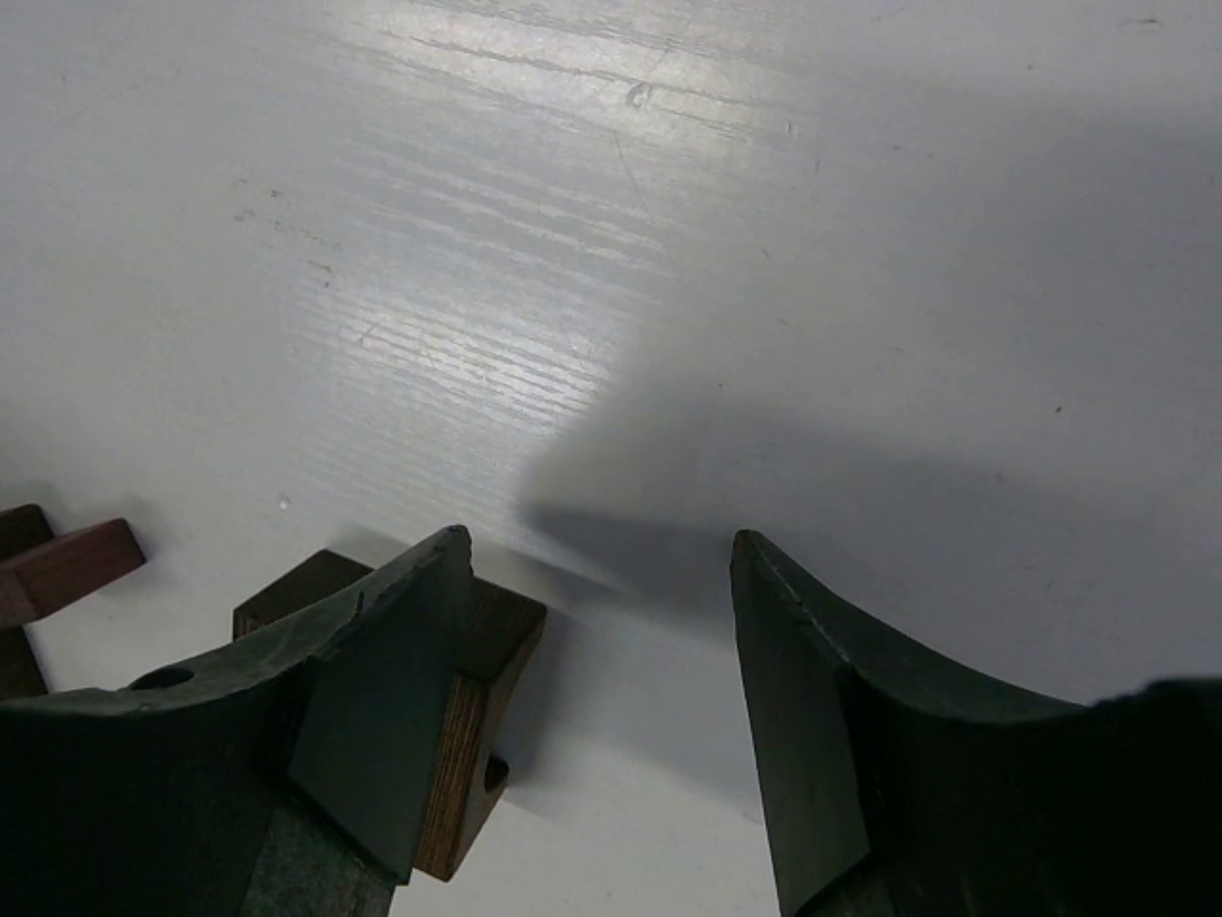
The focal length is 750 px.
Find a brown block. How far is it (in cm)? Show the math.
Location: (73, 564)
Opposite edges: (51, 542), (76, 599)
Apparent span = √((76 − 51)² + (599 − 542)²) = 62 px
True span ≈ 1.5 cm
Distance = focal length × true span ÷ apparent span = 750 × 1.5 ÷ 62 = 18.1 cm
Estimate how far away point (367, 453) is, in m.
0.167
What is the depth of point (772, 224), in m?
0.127
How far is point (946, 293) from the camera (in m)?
0.123
